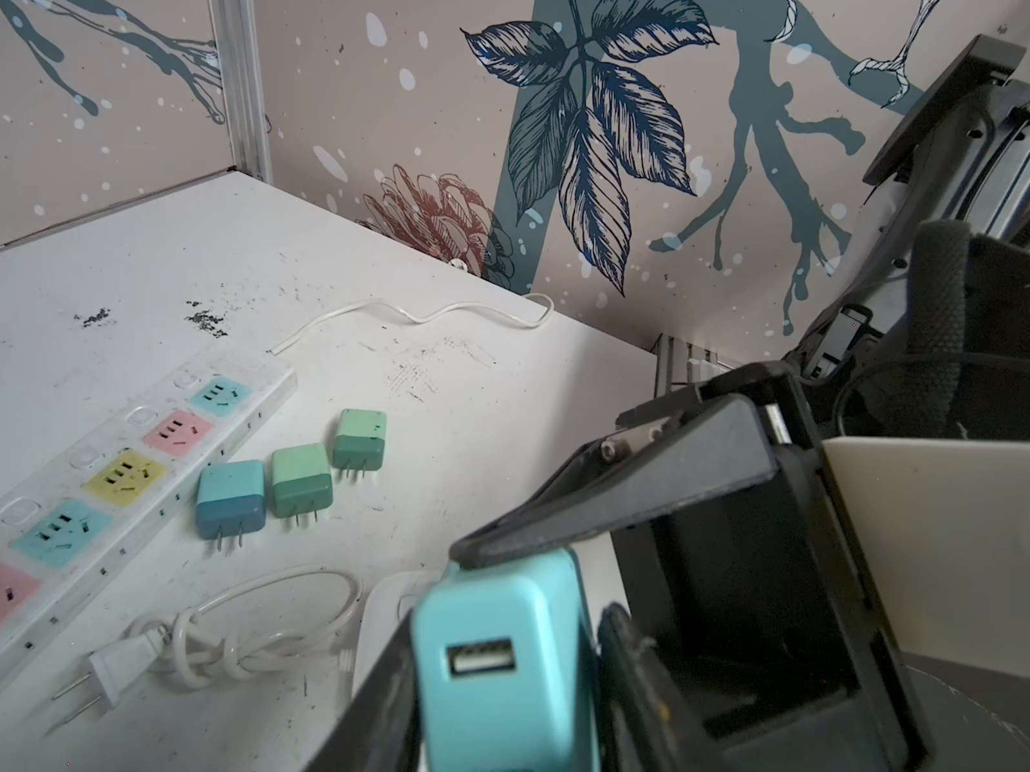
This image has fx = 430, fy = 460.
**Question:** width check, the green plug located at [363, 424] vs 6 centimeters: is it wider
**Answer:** Nope.

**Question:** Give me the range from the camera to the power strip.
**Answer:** 30.2 centimeters.

